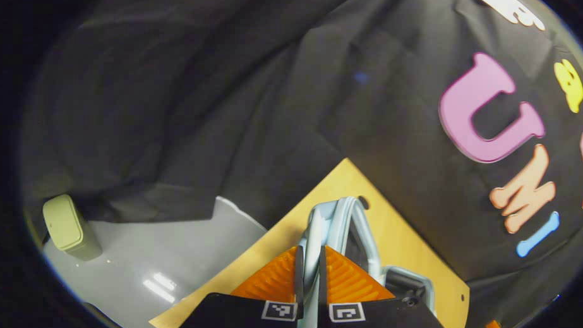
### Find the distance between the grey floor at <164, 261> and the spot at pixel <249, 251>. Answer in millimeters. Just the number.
752

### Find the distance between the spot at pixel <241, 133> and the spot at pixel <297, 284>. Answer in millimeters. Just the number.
702

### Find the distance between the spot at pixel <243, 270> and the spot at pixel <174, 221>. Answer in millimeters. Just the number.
805

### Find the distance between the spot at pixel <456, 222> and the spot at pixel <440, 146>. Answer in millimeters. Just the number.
333

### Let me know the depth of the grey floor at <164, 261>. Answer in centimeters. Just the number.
69.0

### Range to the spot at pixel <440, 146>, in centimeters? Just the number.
48.3

